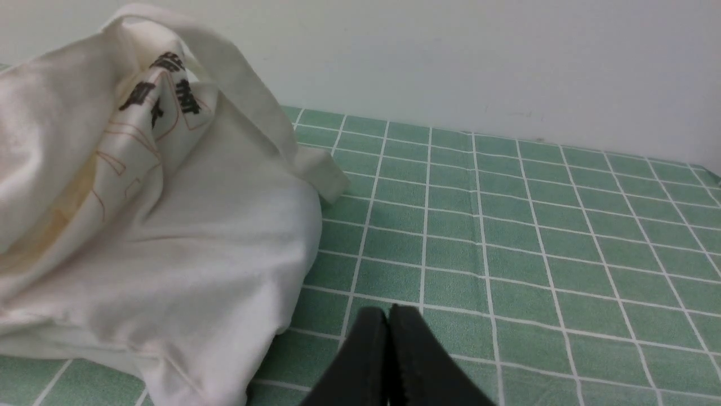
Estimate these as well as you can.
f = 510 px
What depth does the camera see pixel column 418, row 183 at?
468 mm
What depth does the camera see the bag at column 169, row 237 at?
275 mm
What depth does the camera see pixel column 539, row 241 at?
426 mm
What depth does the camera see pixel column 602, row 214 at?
473 mm
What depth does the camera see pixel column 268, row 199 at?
303 mm
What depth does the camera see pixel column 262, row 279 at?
273 mm
